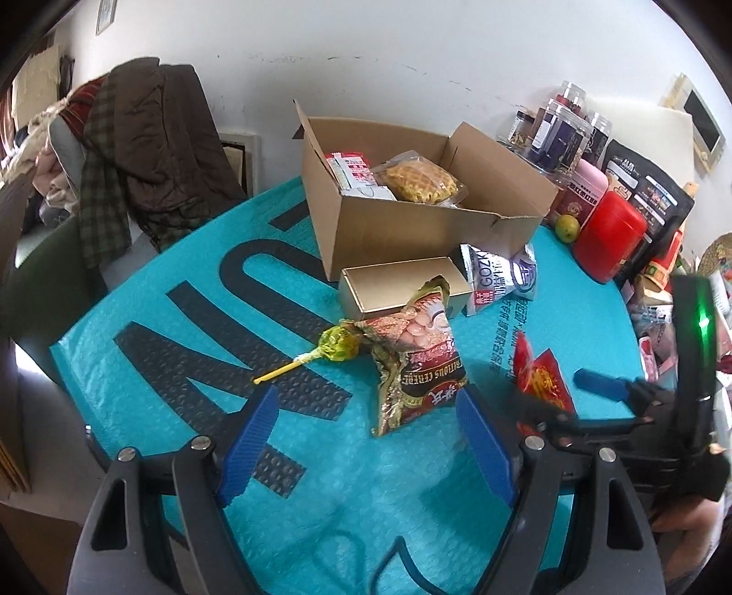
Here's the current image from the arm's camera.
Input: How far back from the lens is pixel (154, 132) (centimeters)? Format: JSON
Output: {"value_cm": 42.1}
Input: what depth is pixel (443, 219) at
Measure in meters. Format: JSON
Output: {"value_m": 0.212}
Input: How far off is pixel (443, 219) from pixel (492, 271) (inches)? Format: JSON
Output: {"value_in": 3.0}
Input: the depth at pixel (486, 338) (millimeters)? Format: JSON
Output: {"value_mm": 242}
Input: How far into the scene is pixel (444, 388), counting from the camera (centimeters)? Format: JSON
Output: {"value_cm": 16.3}
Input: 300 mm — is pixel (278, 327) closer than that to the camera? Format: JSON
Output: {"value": true}
